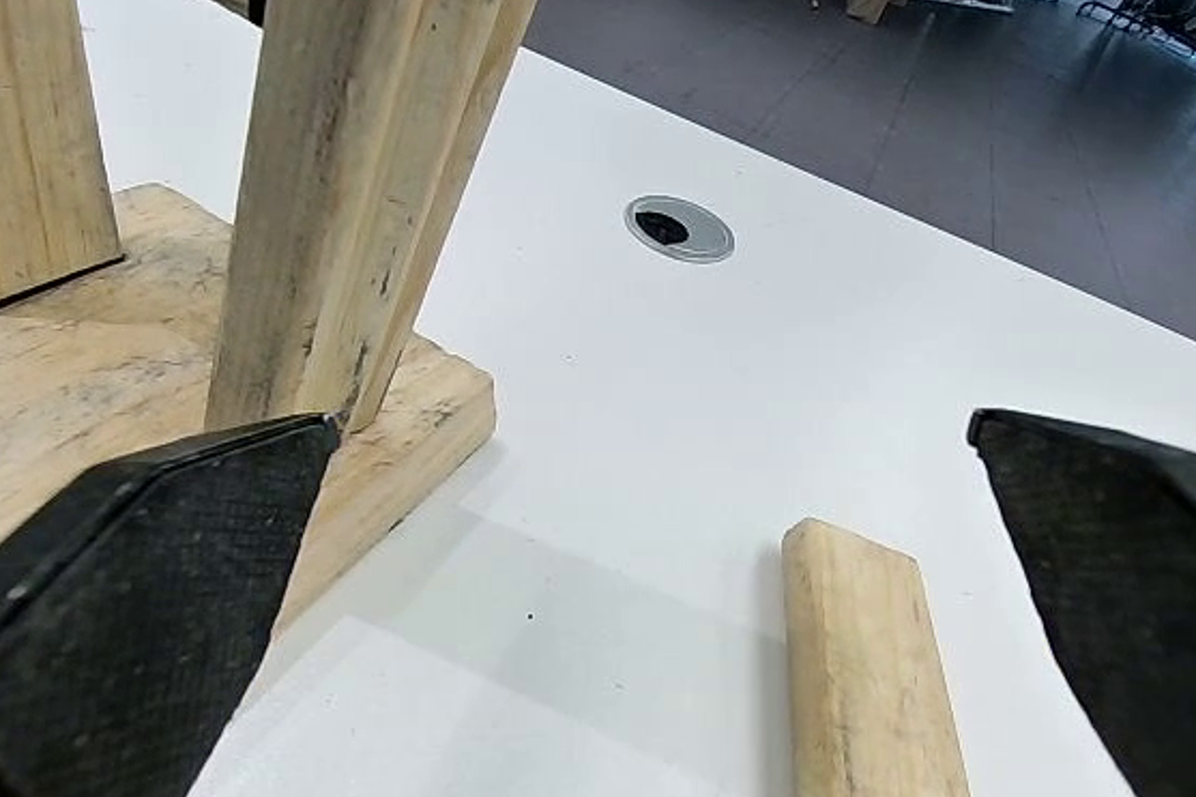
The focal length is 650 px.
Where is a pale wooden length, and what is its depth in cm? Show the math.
Location: (879, 697)
Opposite edges: (788, 697), (944, 689)
Apparent size = √((944 − 788)² + (697 − 689)²) = 156 px
Real size ≈ 3.8 cm
Depth = focal length × real size / apparent size = 650 × 3.8 / 156 = 15.8 cm
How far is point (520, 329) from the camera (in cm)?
24.8
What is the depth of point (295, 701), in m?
0.14
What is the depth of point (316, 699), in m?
0.14
